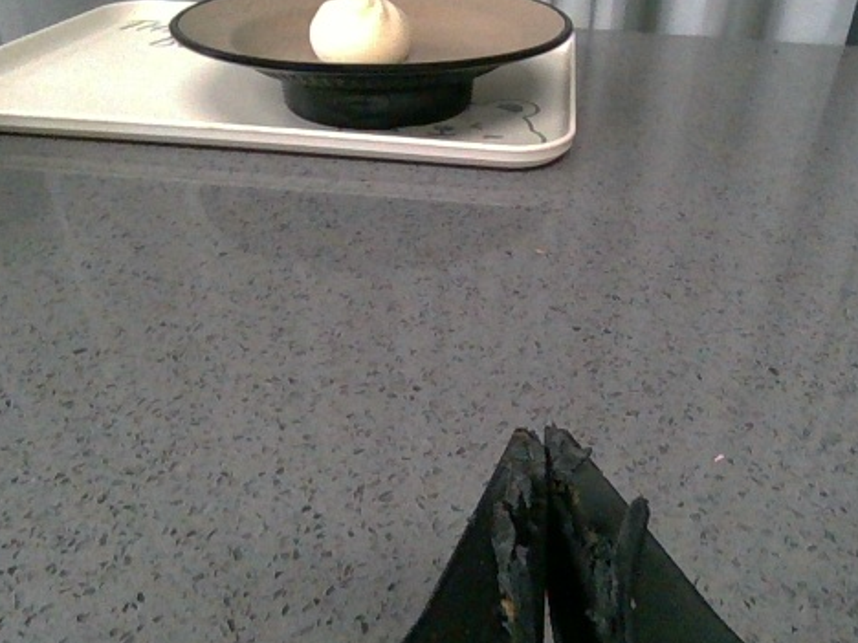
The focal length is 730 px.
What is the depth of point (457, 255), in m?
0.300
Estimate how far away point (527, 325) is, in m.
0.259
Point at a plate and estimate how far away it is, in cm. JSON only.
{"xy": [470, 28], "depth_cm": 47.2}
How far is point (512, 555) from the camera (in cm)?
7.2
